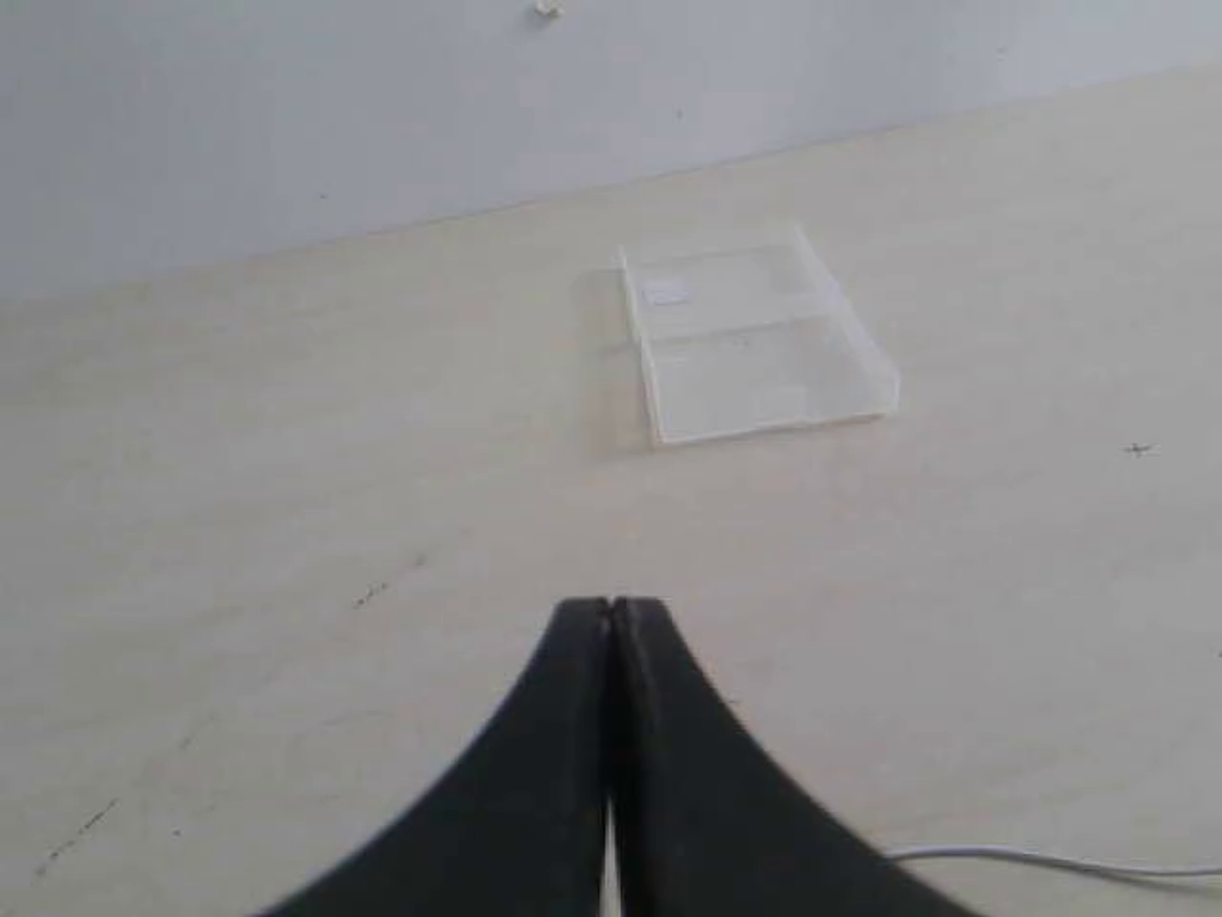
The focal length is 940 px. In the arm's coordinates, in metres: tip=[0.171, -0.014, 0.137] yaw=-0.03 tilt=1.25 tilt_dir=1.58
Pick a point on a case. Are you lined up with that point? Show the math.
Case: at (749, 344)
Going straight down, the gripper lands: below the picture
Error right in the picture ~ 0.051 m
Error up in the picture ~ 0.330 m
Picture right, in the arm's axes = (cos(yaw), sin(yaw)) = (cos(-0.03), sin(-0.03)) = (1.000, -0.030)
Picture up, in the arm's axes = (-sin(yaw), cos(yaw)) = (0.030, 1.000)
Move = error right * picture right + error up * picture up = 0.051 * (1.000, -0.030) + 0.330 * (0.030, 1.000) = (0.061, 0.328) m
Target = tip + move = (0.171, -0.014) + (0.061, 0.328) = (0.232, 0.314) m
Length of the move = sqrt(0.061**2 + 0.328**2) = 0.334 m
Lined up (within 0.02 m)? 0.334 >= 0.02, so no
